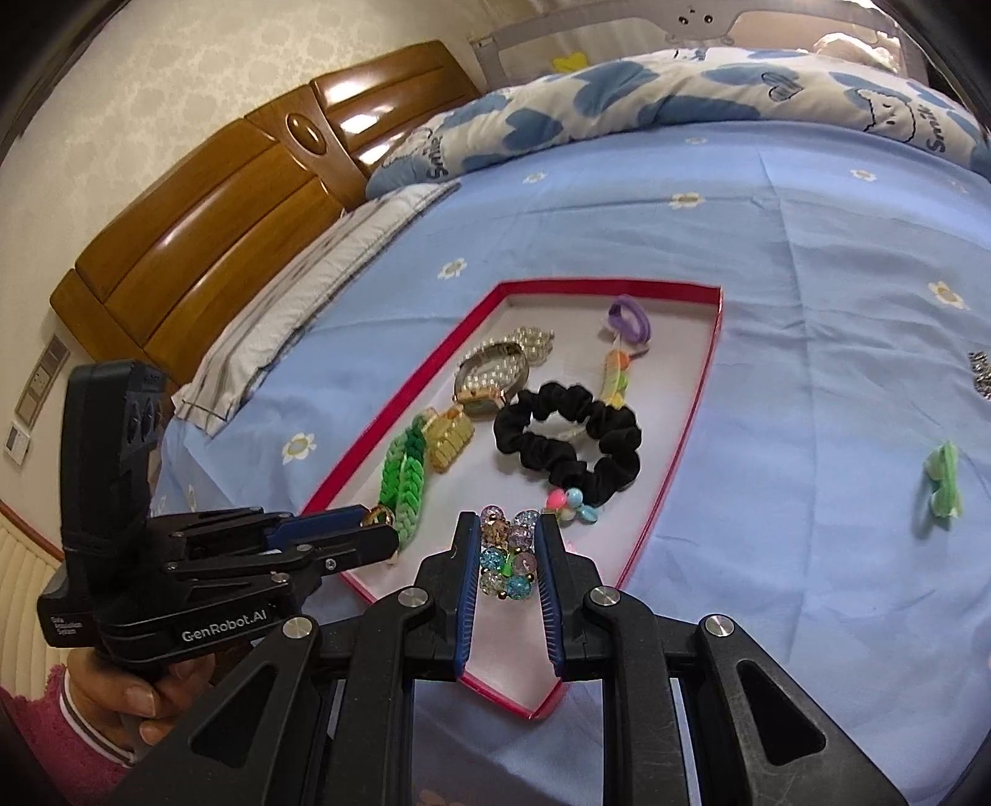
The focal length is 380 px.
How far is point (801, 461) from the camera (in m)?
0.160
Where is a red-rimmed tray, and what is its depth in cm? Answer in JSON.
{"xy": [511, 670], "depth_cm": 15.4}
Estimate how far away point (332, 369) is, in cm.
44.1
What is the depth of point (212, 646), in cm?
8.1
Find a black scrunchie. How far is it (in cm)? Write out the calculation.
Position in the image: (614, 426)
Opposite edges: (549, 475), (593, 399)
Size in pixels = sqrt((593 - 549)^2 + (475 - 399)^2) = 88 px
Real size ≈ 4.9 cm
Depth = focal length * real size / size in pixels = 380 * 4.9 / 88 = 21.2 cm
